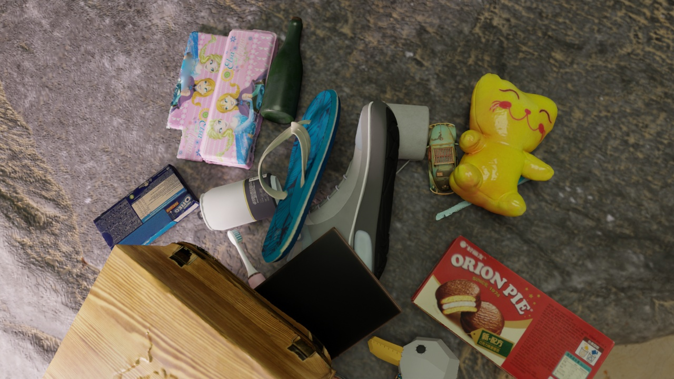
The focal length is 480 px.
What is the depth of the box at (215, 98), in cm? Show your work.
Edge pixels: (233, 30), (206, 162)
Real size ≈ 21.9 cm
Apparent size = sqrt((233 - 206)^2 + (162 - 30)^2) = 135 px
Distance = focal length * real size / apparent size = 480 * 21.9 / 135 = 77.9 cm
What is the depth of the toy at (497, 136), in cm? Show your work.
Edge pixels: (524, 92), (491, 211)
Real size ≈ 17.6 cm
Apparent size = sqrt((524 - 491)^2 + (211 - 92)^2) = 123 px
Distance = focal length * real size / apparent size = 480 * 17.6 / 123 = 68.7 cm
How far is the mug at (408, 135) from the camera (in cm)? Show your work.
Edge pixels: (408, 104), (408, 160)
Real size ≈ 8.3 cm
Apparent size = 160 - 104 = 56 px
Distance = focal length * real size / apparent size = 480 * 8.3 / 56 = 71.1 cm
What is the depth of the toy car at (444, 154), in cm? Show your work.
Edge pixels: (440, 123), (443, 195)
Real size ≈ 10.7 cm
Apparent size = sqrt((443 - 440)^2 + (195 - 123)^2) = 72 px
Distance = focal length * real size / apparent size = 480 * 10.7 / 72 = 71.3 cm
